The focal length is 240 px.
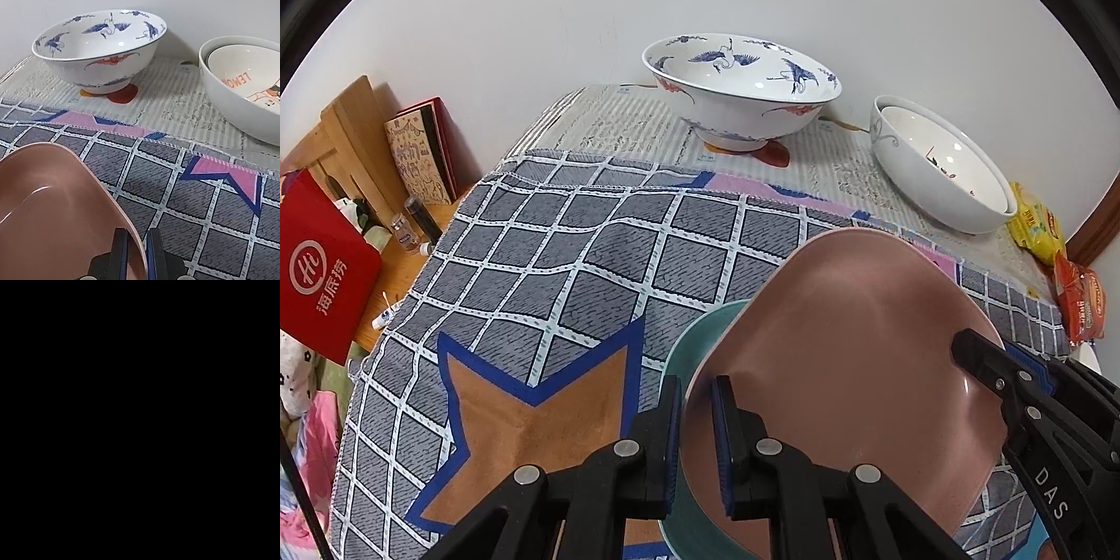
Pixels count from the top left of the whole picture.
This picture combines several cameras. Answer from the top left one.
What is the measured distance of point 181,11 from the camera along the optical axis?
339 millimetres

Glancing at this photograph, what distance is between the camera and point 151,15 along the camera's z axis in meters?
0.331

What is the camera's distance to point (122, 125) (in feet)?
0.860

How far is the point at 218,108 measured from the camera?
25.0 centimetres

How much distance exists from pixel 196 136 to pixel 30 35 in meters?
0.414

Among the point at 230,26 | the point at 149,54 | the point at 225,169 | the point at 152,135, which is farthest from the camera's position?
the point at 230,26

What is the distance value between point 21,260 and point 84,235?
0.050 metres

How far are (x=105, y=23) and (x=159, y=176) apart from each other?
28.3 centimetres

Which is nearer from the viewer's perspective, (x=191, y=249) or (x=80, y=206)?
(x=80, y=206)

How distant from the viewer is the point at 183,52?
0.384 metres

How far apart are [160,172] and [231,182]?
0.223ft

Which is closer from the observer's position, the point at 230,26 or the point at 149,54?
the point at 149,54

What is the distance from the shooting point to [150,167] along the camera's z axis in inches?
8.58

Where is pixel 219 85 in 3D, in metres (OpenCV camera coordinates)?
(0.076, -0.054, 0.220)

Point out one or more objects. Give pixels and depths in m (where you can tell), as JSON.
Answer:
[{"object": "plate", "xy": [39, 221], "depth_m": 0.143}, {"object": "blue-and-white bowl", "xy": [101, 52]}]

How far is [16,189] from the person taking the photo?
0.155m

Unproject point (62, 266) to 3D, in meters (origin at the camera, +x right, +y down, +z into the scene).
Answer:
(-0.047, 0.074, 0.125)

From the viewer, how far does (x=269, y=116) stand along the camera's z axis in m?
0.194
